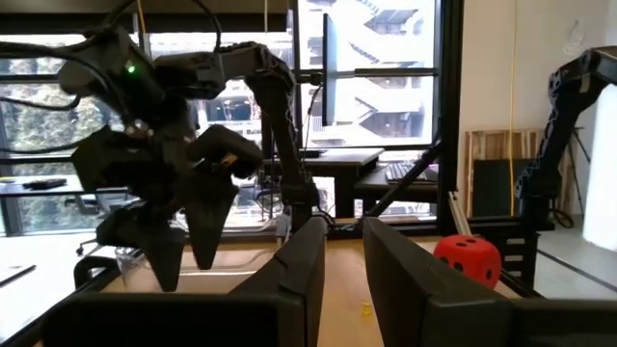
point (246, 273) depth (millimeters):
474
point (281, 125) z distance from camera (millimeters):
643
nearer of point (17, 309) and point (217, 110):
point (17, 309)
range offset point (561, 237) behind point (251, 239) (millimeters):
2248
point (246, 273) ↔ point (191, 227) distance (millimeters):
220
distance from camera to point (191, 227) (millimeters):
278
